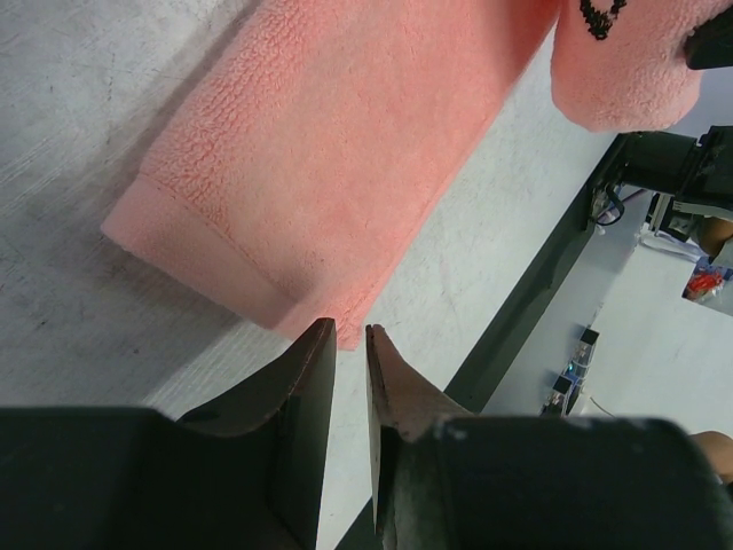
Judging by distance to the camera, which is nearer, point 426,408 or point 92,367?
point 426,408

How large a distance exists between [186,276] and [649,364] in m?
2.733

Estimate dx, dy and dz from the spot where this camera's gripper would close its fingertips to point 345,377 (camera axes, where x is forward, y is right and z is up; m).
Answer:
(0.071, -0.004, -0.030)

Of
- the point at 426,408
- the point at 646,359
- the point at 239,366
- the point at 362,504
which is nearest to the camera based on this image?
the point at 426,408

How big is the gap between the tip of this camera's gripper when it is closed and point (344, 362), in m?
0.070

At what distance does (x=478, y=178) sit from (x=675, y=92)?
106mm

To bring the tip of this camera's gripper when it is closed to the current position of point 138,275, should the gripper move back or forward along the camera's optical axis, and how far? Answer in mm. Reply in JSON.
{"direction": "back", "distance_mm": 33}

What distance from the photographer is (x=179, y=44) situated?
102 mm

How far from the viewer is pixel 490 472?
0.031 m

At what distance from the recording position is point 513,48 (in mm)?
190

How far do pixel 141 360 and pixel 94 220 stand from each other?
4.4 centimetres

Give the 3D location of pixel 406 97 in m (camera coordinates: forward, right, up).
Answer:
(0.155, 0.014, 0.063)

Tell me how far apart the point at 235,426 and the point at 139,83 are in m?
0.079

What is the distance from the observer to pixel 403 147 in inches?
6.57

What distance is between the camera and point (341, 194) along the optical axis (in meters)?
0.153

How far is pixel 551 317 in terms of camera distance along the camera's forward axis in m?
0.566

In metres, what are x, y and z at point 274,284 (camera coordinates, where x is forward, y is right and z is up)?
(0.144, -0.029, -0.001)

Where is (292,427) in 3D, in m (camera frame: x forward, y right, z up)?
(0.073, -0.012, -0.024)

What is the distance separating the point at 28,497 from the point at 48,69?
87mm

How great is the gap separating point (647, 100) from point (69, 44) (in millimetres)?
173

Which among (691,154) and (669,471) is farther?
(691,154)

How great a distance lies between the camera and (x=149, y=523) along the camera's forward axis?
33mm

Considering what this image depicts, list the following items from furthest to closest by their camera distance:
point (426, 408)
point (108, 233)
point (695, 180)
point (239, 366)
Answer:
point (695, 180) → point (239, 366) → point (108, 233) → point (426, 408)

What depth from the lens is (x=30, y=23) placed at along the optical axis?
0.081m

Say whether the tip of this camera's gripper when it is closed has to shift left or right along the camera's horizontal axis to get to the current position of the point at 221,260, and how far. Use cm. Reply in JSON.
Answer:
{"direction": "left", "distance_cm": 3.4}

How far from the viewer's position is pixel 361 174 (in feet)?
0.512

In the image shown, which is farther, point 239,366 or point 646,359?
point 646,359
